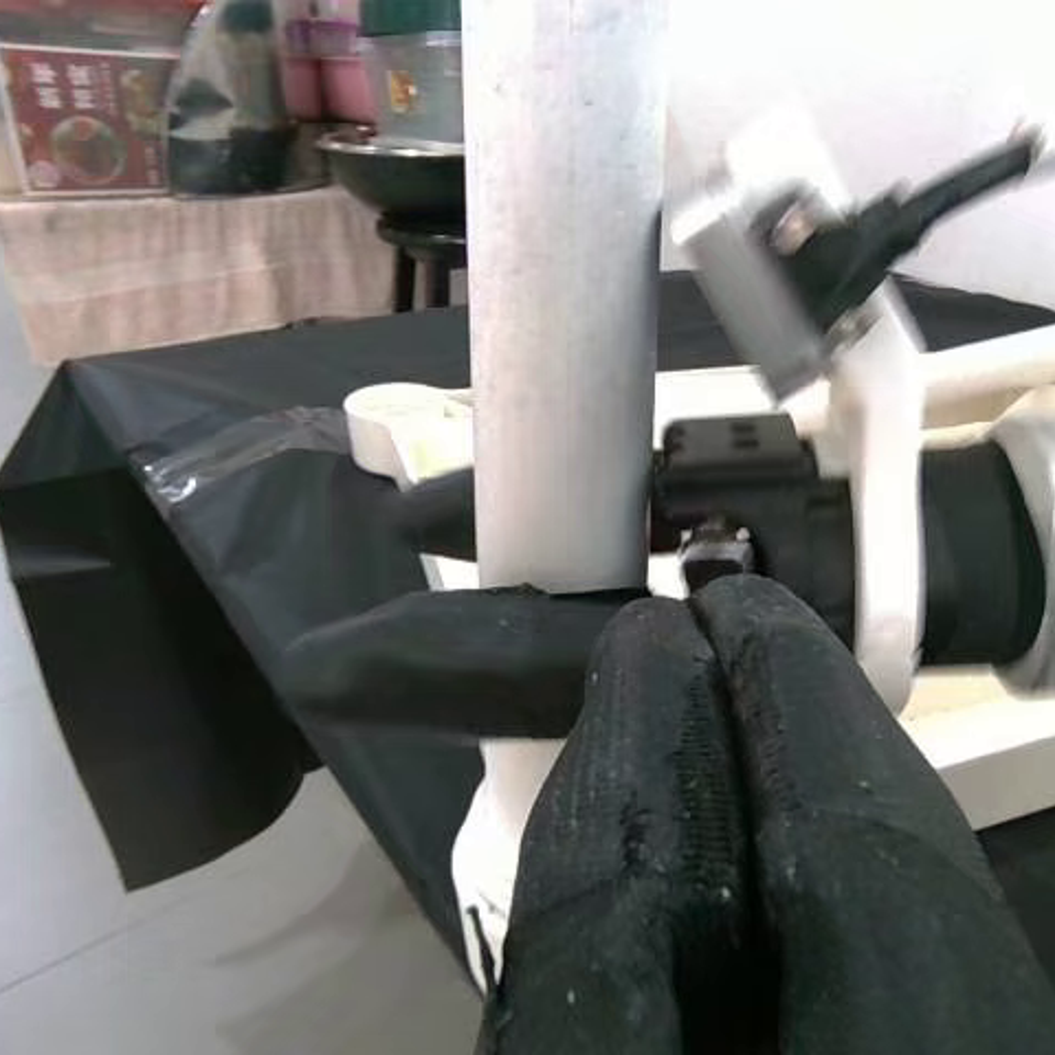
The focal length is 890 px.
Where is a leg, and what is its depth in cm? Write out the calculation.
Location: (568, 289)
Endpoints: (471, 296), (656, 296)
Size in pixels = 656 - 471 = 185 px
Actual size ~ 3.5 cm
Depth = focal length * actual size / size in pixels = 890 * 3.5 / 185 = 16.8 cm
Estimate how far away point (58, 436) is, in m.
0.586
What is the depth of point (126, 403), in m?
0.529
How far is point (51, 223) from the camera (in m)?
0.952
